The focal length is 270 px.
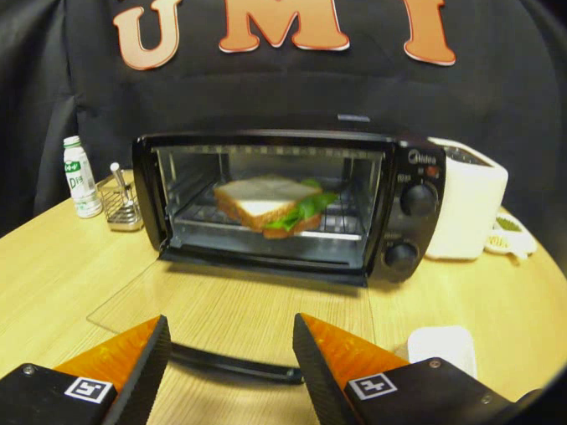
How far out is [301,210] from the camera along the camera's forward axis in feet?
0.979

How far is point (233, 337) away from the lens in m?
0.242

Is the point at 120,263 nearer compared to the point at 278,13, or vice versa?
the point at 120,263

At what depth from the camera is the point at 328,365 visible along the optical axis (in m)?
0.093

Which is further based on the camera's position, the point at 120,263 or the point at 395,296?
the point at 120,263

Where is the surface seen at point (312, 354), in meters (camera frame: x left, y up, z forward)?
(-0.017, -0.073, 0.109)

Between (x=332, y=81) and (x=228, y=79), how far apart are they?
0.273 meters

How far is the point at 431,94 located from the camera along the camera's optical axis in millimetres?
573

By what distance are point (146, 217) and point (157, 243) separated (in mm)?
39

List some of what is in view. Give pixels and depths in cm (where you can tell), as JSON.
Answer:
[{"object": "small dish", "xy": [509, 238]}, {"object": "black toaster oven", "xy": [404, 205], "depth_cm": 24.2}, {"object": "wire rack", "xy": [121, 207]}, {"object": "small white bottle", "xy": [80, 178], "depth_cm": 41.2}, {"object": "white appliance", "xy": [467, 208]}, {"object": "wooden table", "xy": [19, 297], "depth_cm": 23.4}]

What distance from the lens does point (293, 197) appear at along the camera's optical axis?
0.996 feet

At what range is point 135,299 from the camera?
277mm

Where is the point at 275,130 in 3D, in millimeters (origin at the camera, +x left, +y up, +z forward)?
(6, 90, 251)

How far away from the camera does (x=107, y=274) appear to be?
0.312 m

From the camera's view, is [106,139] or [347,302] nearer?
[347,302]

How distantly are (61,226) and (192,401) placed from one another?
484mm

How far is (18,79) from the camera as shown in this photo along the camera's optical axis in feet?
1.526

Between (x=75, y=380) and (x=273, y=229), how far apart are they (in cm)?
25.6
